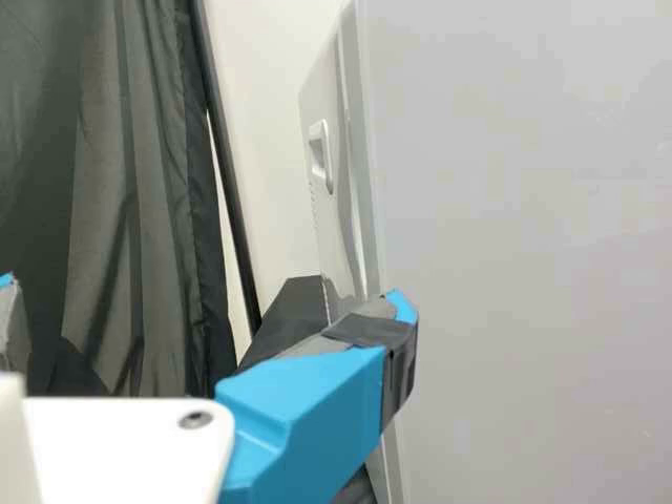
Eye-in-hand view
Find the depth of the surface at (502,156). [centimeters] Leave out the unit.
20.9
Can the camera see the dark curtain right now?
Yes
